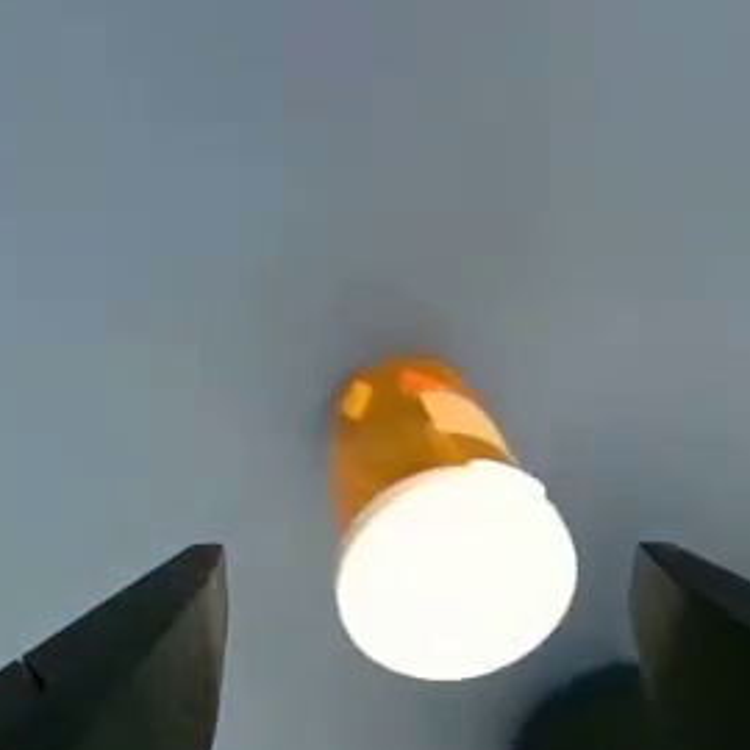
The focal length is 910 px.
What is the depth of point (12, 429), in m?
0.216
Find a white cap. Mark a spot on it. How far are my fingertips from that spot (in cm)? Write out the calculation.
Where the fingertips would meet: at (455, 598), depth ≈ 10.9 cm
White cap: at (456, 570), depth ≈ 16.9 cm
Forward = object depth - fingertip depth = 16.9 - 10.9 = 6.0 cm
Right of the fingertips ≈ 0.6 cm
Down from the fingertips ≈ 0.5 cm
Straight-line distance = √(forward² + right² + down²) = √(6.0² + 0.6² + 0.5²) = 6.1 cm
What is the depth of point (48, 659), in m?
0.074
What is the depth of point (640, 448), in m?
0.235
